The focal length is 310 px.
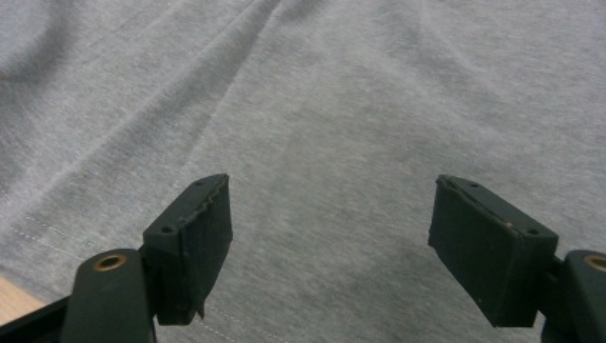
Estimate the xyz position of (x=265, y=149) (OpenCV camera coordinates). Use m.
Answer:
(-0.018, -0.011, 0.150)

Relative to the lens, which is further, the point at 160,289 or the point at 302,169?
the point at 302,169

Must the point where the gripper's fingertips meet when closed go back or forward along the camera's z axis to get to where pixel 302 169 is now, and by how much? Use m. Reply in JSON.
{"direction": "forward", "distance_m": 0.032}

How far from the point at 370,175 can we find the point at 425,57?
8.2cm

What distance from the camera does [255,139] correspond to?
153 millimetres

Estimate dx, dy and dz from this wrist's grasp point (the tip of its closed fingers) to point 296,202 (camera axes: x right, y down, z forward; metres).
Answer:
(-0.011, 0.007, 0.024)

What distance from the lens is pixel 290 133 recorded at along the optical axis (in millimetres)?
154

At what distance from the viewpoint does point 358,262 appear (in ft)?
0.403

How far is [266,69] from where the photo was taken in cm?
17.5

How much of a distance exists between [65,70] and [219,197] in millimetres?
168

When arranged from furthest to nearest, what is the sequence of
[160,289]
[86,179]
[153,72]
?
[153,72] → [86,179] → [160,289]

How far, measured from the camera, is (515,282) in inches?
2.61

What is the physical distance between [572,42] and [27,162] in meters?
0.297

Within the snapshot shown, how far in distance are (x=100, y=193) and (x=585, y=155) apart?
8.74 inches

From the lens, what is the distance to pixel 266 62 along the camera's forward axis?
0.583ft

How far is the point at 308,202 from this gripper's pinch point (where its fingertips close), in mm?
26

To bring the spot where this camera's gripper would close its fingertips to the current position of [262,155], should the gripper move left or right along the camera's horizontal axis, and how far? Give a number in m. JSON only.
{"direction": "left", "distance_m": 0.028}

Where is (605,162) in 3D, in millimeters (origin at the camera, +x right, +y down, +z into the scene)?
(135, -4, 137)

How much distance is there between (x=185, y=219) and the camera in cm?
6.9

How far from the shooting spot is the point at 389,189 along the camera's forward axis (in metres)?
0.137

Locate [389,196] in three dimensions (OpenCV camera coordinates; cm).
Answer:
(3.8, 1.1, 13.6)

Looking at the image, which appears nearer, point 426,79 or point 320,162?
point 320,162

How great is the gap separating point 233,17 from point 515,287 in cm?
20.2

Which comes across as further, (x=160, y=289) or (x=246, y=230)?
(x=246, y=230)

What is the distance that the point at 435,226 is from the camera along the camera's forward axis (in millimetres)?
93

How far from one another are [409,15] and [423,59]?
0.123 feet

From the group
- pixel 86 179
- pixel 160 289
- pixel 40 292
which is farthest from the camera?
pixel 86 179
